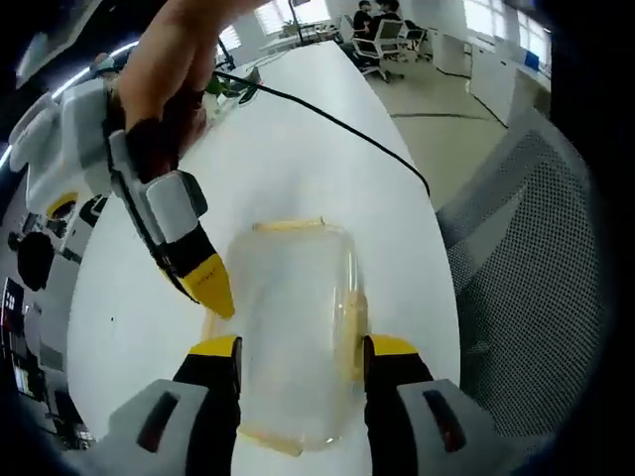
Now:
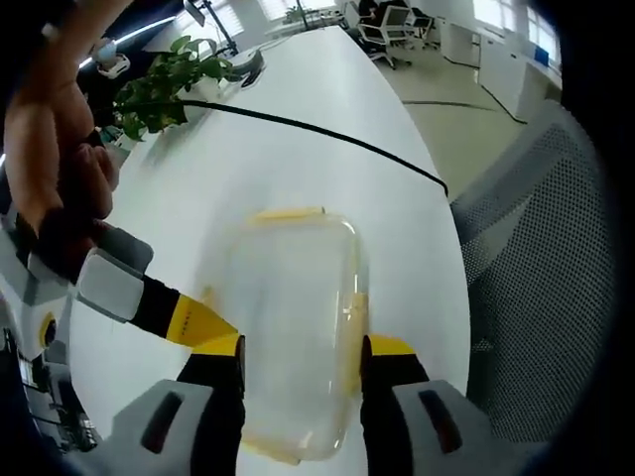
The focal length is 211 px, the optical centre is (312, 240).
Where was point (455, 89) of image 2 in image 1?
[447, 101]
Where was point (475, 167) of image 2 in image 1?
[467, 177]
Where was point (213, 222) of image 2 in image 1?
[214, 233]
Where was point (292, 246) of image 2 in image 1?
[290, 254]
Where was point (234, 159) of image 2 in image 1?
[233, 173]
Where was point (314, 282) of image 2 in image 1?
[311, 287]
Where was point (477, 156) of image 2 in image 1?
[468, 166]
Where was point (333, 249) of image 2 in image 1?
[329, 257]
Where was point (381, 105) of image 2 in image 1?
[373, 121]
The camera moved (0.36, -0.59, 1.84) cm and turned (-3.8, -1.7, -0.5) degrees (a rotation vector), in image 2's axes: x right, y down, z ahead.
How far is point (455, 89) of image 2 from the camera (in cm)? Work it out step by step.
Match in image 1: (447, 101)
Lens distortion: too large to triangulate
Depth by eye: about 141.0 cm
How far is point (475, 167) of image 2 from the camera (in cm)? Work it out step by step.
Match in image 1: (467, 177)
Lens distortion: too large to triangulate
Depth by eye: about 105.7 cm
